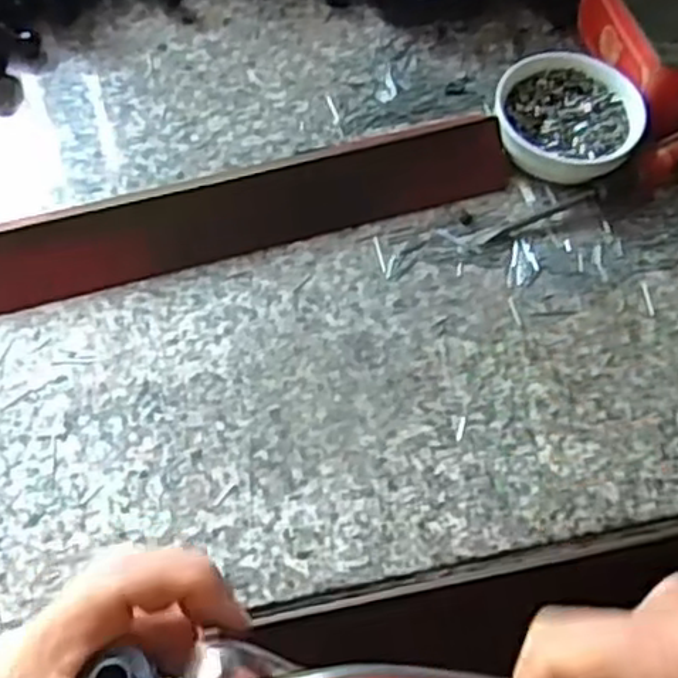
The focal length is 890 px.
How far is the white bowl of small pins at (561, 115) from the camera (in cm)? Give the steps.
Endpoints: (493, 113), (648, 113)
Physical size: about 7.8 cm
Size in the image = 648 - 493 = 155 px
Distance = focal length * physical size / size in the image = 890 * 7.8 / 155 = 44.8 cm
